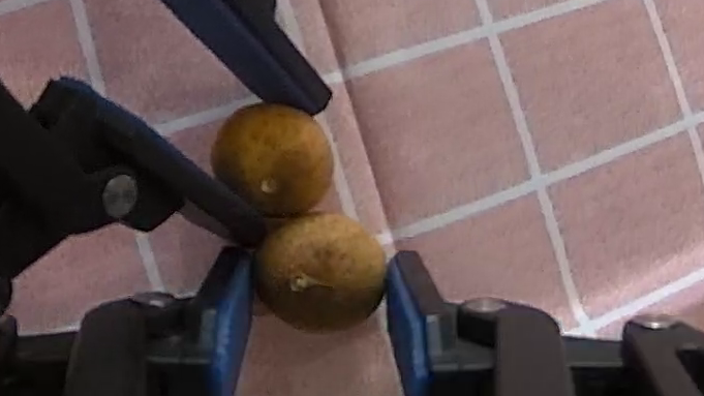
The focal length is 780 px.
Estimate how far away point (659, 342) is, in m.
0.09
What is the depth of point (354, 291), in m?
0.14
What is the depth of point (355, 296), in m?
0.14
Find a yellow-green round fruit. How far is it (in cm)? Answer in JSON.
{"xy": [318, 268], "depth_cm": 14.4}
